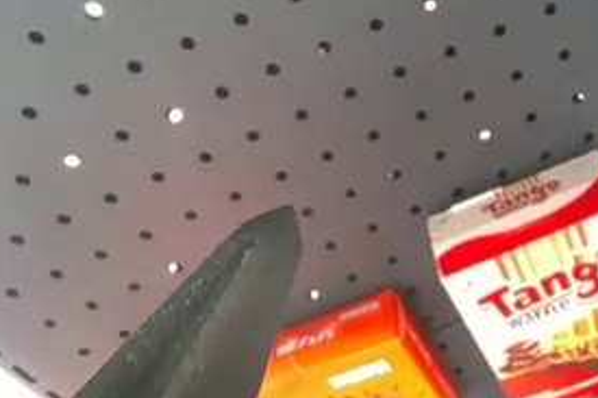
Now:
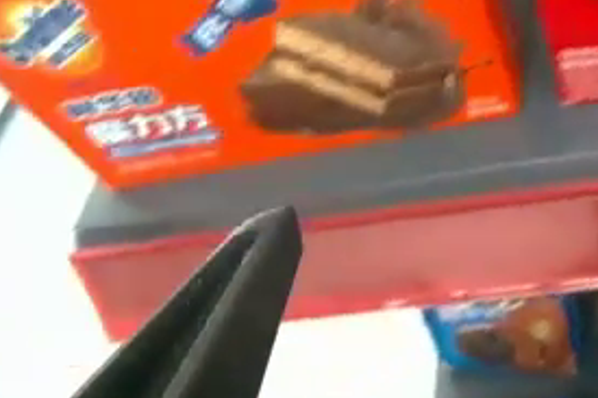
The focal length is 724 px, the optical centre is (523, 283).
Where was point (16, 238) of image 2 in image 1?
out of view
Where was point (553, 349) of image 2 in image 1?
out of view
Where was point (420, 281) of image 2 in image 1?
out of view
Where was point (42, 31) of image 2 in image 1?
out of view
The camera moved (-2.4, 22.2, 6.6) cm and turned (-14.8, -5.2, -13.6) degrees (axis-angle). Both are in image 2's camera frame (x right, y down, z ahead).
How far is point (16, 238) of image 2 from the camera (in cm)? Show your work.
In image 1: out of view, so can't triangulate
Depth ≈ 153.6 cm
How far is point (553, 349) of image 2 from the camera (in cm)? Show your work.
In image 1: out of view, so can't triangulate
Depth ≈ 59.6 cm
